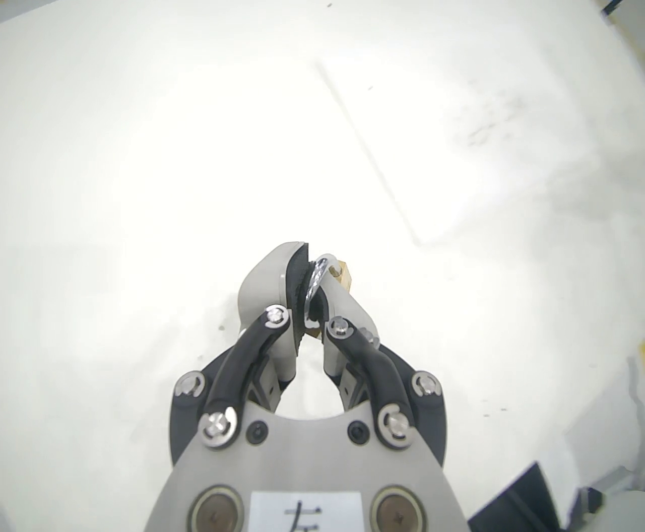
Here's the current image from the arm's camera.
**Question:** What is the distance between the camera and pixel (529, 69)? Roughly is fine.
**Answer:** 0.26 meters, roughly.

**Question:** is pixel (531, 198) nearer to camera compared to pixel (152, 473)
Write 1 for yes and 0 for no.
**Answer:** 0

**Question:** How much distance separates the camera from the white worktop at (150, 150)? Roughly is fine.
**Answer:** It's about 0.18 meters away.

